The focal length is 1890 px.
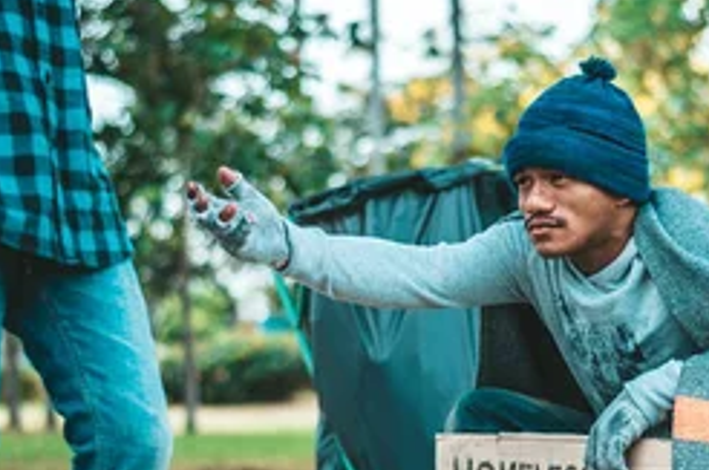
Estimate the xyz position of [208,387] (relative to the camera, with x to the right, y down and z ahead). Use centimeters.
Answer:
(-343, 360, 4449)

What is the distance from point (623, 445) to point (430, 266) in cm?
70

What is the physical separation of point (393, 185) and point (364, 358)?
0.59 m

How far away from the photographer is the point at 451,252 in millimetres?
4420

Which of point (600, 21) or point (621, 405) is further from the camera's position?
point (600, 21)

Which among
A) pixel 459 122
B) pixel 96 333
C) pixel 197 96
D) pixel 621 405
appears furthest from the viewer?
pixel 459 122

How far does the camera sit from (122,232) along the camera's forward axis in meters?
3.37

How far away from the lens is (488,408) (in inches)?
182

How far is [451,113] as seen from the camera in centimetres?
3167

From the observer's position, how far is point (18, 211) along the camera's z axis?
314 centimetres

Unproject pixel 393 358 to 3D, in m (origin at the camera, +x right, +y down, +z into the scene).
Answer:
(0.13, 0.42, 6.34)

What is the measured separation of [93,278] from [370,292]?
113 cm

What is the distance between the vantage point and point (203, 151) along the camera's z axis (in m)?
15.0

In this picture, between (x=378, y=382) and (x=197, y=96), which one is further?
(x=197, y=96)

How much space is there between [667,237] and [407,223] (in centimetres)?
233

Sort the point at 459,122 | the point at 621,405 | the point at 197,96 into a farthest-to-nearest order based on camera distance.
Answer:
the point at 459,122
the point at 197,96
the point at 621,405

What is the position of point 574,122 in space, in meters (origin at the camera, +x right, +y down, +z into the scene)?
(0.48, -0.24, 4.11)

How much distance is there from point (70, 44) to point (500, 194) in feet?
9.89

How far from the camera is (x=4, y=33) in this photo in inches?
128

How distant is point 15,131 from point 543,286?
1539 mm

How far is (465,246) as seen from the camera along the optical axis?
14.6ft

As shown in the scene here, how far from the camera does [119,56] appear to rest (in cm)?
1360

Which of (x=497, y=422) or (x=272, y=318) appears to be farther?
(x=272, y=318)
